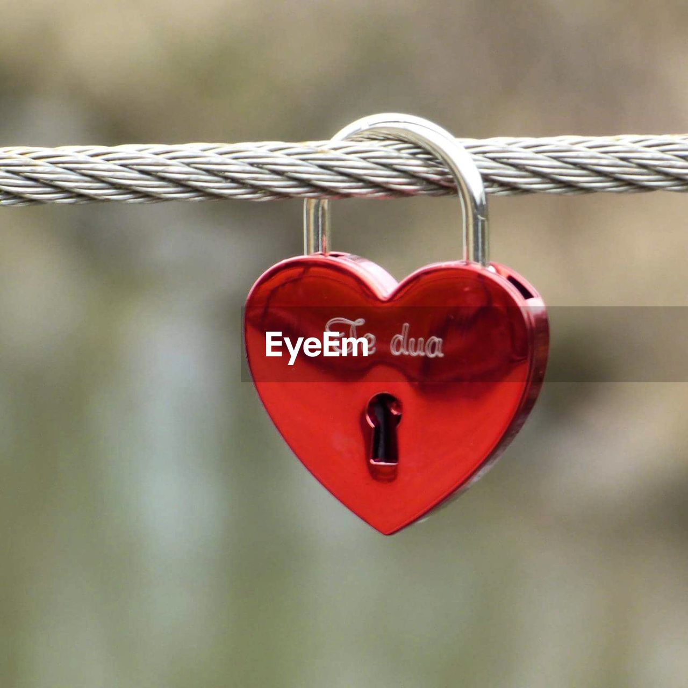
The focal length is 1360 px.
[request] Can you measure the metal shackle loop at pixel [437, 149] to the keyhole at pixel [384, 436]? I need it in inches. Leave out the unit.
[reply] 1.7
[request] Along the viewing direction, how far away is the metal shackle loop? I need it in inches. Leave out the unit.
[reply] 7.6
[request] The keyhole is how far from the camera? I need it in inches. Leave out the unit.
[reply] 8.0
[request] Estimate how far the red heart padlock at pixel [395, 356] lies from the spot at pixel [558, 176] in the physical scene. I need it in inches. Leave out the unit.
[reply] 1.4
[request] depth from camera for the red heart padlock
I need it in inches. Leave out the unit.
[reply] 7.9
